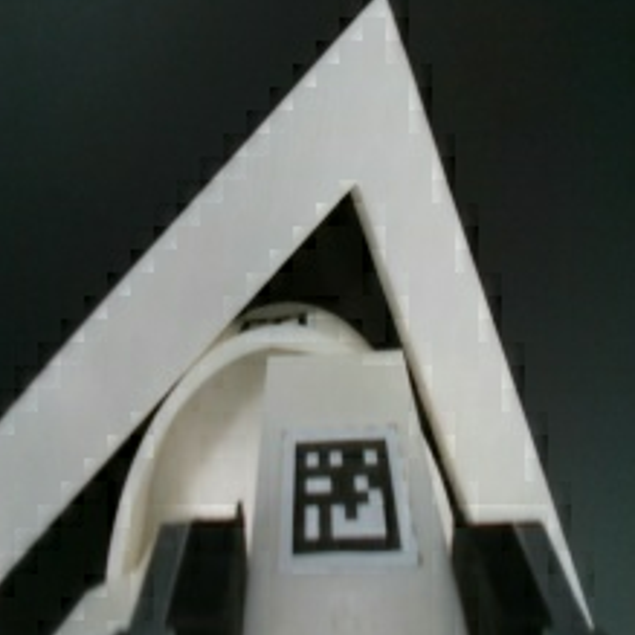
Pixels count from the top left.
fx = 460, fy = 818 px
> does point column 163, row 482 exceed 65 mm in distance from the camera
Yes
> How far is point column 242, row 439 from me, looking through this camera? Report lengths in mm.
Approx. 141 mm
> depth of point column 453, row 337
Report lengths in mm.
Approx. 121 mm
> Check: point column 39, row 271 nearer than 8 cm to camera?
No
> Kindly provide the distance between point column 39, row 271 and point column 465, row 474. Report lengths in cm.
Approx. 13.4 cm
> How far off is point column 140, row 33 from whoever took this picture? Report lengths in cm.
Approx. 14.2 cm
